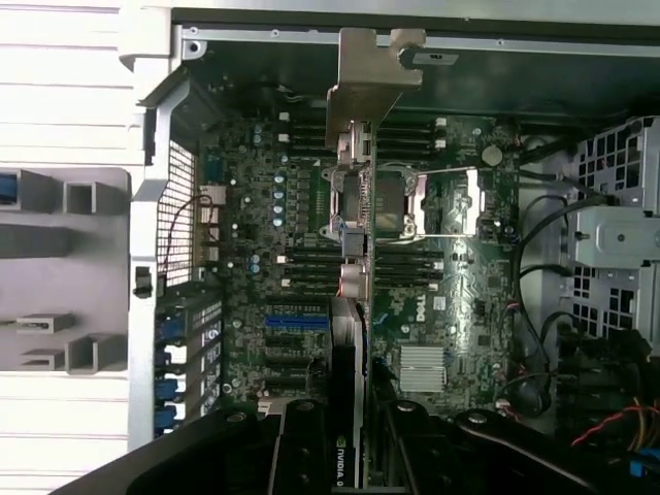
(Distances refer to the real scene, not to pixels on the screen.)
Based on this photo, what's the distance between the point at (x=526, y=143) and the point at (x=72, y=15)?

0.480 m

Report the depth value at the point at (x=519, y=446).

0.088 m

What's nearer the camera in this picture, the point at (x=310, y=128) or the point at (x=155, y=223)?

the point at (x=155, y=223)

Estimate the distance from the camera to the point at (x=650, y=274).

0.319 m

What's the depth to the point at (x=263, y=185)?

0.395 m

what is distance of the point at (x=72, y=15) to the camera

0.411 m

